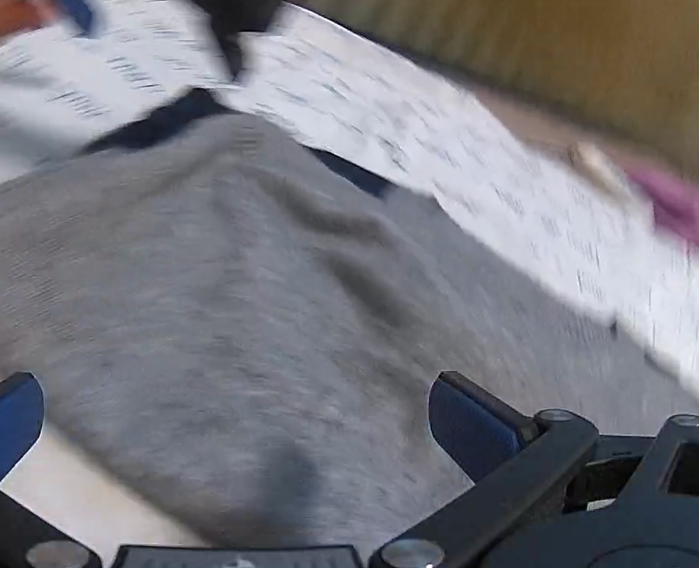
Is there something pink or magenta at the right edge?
Yes
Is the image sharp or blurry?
Blurry
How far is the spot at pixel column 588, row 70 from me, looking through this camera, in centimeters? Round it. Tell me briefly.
About 131 centimeters.
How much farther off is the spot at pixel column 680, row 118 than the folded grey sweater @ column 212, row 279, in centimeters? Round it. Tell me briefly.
Around 133 centimeters, I think.
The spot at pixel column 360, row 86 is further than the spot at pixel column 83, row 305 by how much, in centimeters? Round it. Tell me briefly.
Around 39 centimeters deeper.
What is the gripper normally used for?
It is used for grasping and holding objects.
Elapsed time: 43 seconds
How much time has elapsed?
43 seconds have elapsed.
